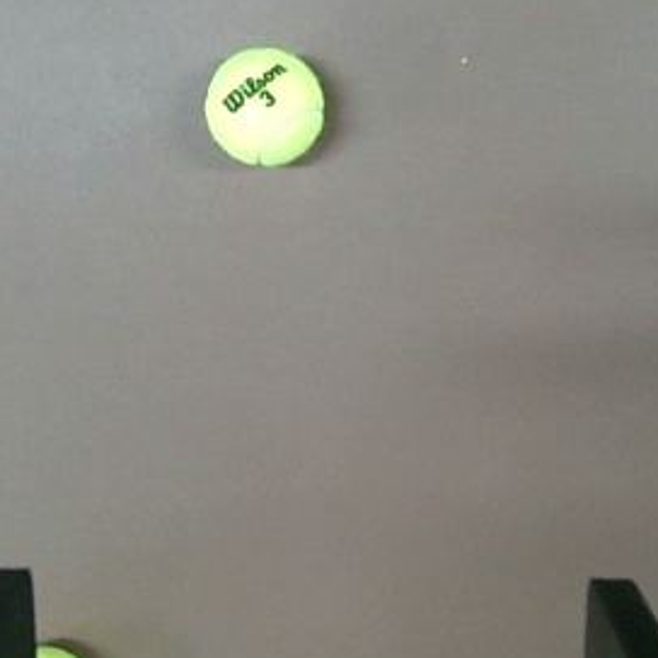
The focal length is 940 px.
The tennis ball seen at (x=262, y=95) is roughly 7 cm across.
